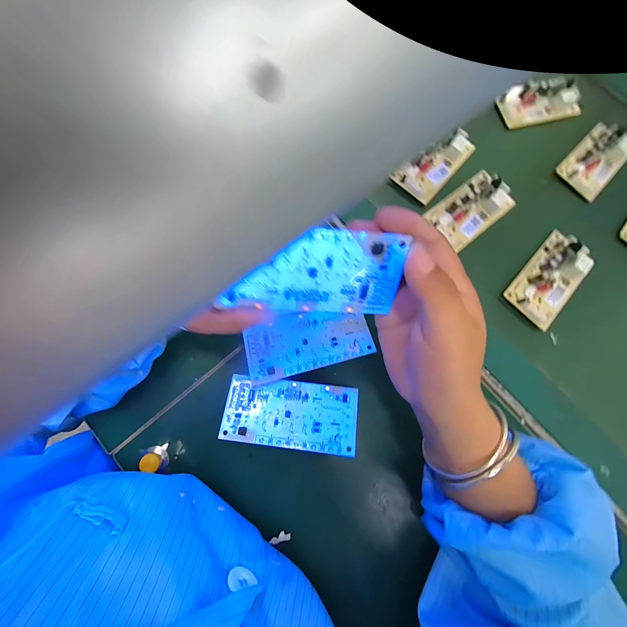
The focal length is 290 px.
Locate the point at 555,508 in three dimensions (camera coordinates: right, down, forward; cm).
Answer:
(13.9, 11.2, 16.5)

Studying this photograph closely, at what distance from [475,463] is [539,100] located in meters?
0.466

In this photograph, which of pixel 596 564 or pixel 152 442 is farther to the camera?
pixel 152 442

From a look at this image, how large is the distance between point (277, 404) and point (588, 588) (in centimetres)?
22.6

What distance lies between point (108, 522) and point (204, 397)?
0.116 metres

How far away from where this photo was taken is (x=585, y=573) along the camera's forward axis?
6.58 inches

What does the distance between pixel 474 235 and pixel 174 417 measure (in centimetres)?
36.4

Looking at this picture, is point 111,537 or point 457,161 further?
point 457,161

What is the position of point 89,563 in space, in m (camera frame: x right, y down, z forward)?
(-0.114, 0.127, 0.146)

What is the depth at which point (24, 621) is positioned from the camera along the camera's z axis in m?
0.121

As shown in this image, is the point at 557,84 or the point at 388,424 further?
the point at 557,84

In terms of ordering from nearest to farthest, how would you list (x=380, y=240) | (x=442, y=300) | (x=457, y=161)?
(x=442, y=300), (x=380, y=240), (x=457, y=161)

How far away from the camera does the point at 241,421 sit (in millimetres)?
246

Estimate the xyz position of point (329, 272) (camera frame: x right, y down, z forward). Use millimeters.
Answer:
(10, -25, 176)

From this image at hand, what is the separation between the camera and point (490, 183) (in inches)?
13.14

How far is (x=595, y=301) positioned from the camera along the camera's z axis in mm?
556

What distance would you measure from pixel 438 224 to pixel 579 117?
0.897 ft

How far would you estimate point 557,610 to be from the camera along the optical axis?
17.4 centimetres

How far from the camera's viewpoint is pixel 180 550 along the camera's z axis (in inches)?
6.51

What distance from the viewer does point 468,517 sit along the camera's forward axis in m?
0.178

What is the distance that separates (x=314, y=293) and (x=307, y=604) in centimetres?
20.3

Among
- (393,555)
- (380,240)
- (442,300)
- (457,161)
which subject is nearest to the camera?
(442,300)

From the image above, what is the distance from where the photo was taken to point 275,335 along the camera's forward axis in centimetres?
27.1
